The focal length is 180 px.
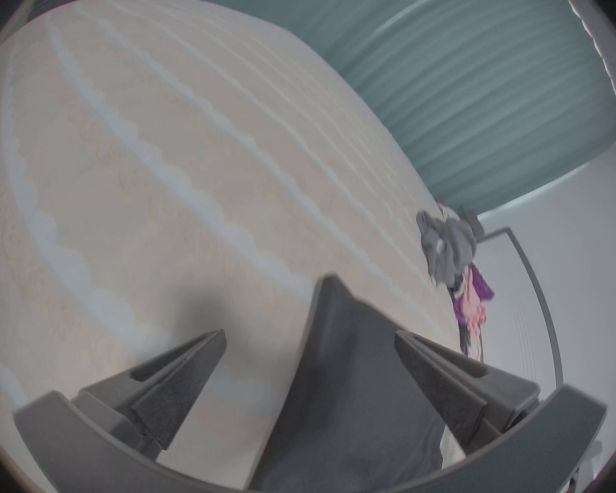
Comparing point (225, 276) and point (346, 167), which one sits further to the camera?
point (346, 167)

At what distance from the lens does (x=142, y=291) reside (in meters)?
0.069

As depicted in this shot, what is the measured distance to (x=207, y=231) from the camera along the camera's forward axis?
0.102 m

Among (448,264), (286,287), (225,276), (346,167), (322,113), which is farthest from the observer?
(448,264)

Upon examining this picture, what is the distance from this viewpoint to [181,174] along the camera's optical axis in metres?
0.100

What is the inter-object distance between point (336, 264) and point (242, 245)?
8.6 cm

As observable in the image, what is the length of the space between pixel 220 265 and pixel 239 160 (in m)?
0.086

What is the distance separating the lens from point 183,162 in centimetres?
10.3

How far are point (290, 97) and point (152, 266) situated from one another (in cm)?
29.7

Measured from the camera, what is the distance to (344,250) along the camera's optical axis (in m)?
0.181

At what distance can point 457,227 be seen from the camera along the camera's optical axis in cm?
38.6

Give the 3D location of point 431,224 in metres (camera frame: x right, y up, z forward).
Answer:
(0.341, 0.061, 0.449)

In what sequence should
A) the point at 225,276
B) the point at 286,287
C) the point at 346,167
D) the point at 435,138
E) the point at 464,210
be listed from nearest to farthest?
1. the point at 225,276
2. the point at 286,287
3. the point at 346,167
4. the point at 435,138
5. the point at 464,210

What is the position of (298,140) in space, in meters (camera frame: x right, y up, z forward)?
(-0.012, 0.127, 0.203)

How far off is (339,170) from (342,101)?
0.393 metres

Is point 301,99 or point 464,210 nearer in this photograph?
point 301,99

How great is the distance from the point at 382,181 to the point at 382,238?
173mm

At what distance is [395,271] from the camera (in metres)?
0.243

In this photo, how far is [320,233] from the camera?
16.7 centimetres

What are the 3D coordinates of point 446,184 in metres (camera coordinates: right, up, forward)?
(1.149, 0.518, 1.265)

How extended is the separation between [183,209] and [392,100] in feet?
4.989

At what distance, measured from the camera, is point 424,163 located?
1233mm

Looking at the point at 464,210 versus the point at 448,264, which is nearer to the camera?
the point at 448,264
